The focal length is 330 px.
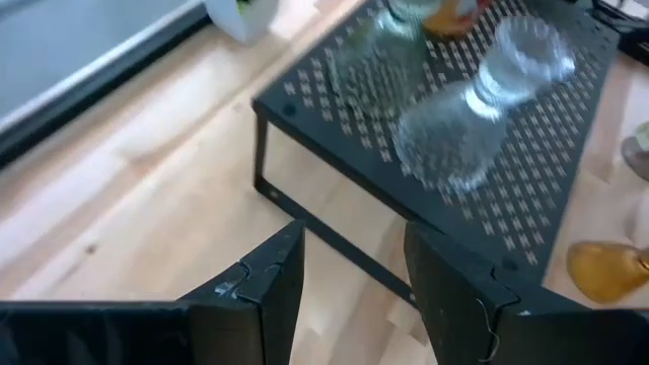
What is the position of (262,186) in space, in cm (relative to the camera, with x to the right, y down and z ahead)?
(-6.6, 0.0, 33.8)

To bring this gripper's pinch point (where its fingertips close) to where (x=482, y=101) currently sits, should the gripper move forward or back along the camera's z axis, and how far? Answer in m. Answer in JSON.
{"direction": "forward", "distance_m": 0.070}

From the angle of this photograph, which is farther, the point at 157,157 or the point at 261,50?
the point at 261,50

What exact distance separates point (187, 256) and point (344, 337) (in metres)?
0.16

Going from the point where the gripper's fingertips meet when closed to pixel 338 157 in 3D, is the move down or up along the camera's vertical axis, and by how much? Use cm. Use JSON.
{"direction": "up", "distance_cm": 3.7}

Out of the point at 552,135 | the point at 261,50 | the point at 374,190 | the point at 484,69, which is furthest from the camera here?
the point at 261,50

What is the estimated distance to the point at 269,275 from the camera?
2.74 inches

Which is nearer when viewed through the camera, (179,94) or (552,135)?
(552,135)

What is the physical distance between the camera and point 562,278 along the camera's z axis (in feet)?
1.20

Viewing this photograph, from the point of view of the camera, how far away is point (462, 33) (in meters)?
0.29

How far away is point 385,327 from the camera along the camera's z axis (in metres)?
0.30

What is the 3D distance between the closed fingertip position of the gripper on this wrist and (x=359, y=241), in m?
0.23

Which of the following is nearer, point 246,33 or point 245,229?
point 245,229

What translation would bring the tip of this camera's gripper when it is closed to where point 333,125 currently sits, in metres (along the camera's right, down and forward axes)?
(-0.006, -0.059, 0.109)

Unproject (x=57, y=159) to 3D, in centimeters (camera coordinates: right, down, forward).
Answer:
(-25.5, -2.5, 30.8)

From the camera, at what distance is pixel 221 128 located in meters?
0.36

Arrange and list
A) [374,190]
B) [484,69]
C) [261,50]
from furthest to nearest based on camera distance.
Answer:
[261,50] > [374,190] > [484,69]

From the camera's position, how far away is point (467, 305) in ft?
0.23

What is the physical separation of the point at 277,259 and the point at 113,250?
0.905 ft

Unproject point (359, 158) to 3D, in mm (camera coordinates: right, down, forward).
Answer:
(21, -17, 212)

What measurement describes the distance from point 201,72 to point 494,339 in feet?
1.32

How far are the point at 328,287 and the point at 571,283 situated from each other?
0.28 meters

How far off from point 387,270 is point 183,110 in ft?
0.91

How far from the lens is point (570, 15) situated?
0.34 metres

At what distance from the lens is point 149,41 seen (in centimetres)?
36.7

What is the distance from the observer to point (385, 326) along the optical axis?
12.02 inches

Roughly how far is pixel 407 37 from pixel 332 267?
0.21 metres
